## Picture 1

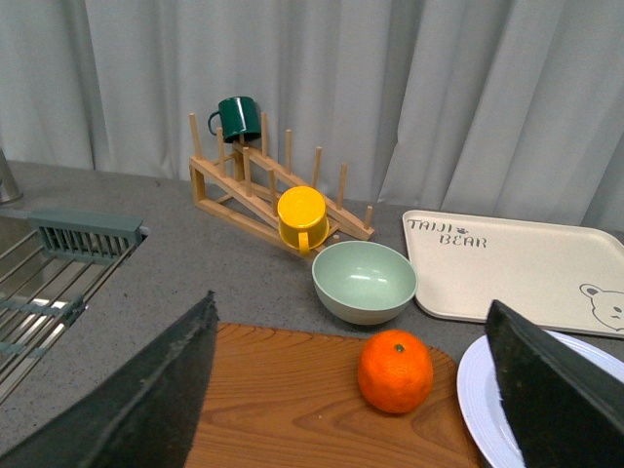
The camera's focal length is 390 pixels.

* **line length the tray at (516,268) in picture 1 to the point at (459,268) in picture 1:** 0.101 meters.
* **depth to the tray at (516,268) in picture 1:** 0.634 meters.
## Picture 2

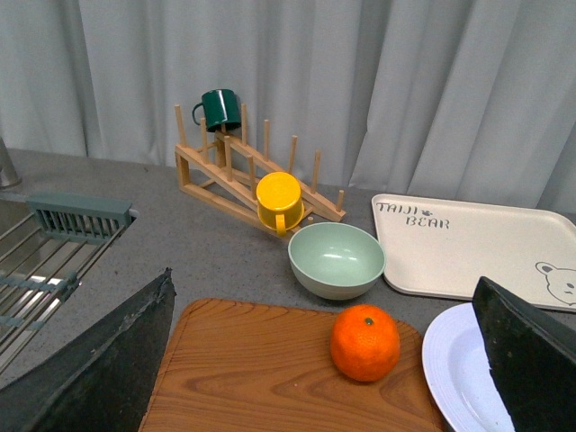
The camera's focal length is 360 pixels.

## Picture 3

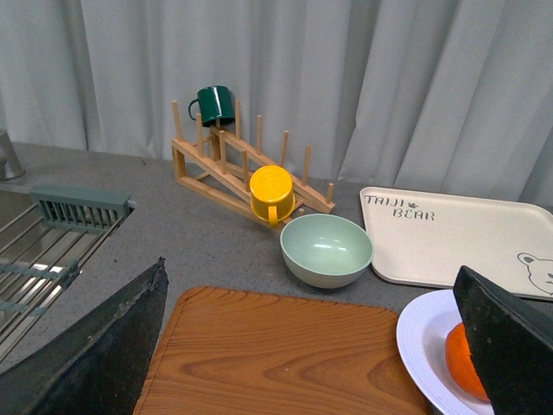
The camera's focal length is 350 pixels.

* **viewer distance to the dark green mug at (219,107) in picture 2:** 0.658 meters.
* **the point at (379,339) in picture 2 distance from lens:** 0.363 meters.
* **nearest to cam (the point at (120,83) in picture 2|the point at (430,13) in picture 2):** The point at (430,13) in picture 2.
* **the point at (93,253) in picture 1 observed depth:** 0.656 meters.
